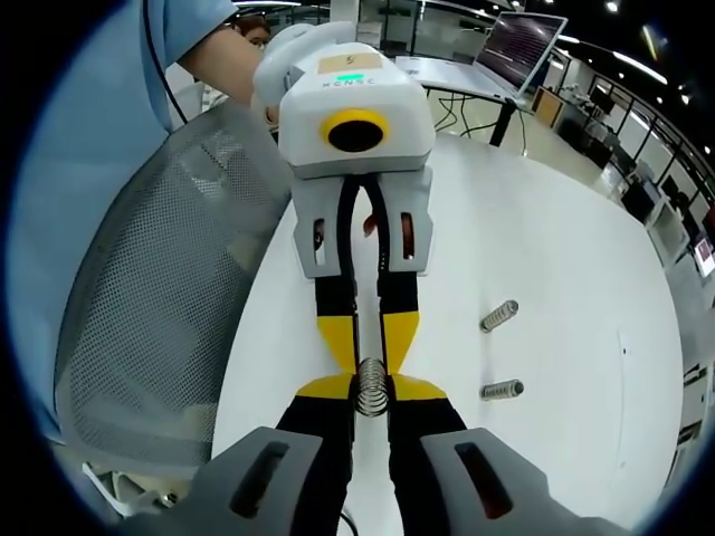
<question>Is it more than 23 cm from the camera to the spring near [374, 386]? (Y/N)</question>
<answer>N.</answer>
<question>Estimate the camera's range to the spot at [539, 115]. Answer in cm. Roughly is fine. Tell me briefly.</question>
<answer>The distance from the camera to the spot at [539, 115] is 294 cm.</answer>
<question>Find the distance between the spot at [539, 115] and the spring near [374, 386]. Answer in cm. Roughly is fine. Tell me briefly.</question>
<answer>Between the spot at [539, 115] and the spring near [374, 386], the distance is 541 cm.</answer>
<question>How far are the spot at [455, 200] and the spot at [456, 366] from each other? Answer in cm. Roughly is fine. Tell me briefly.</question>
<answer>Going straight from the spot at [455, 200] to the spot at [456, 366] covers 24 cm.</answer>
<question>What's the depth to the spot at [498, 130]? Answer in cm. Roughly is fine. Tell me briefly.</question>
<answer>Looking through the camera, the spot at [498, 130] is about 51 cm away.</answer>
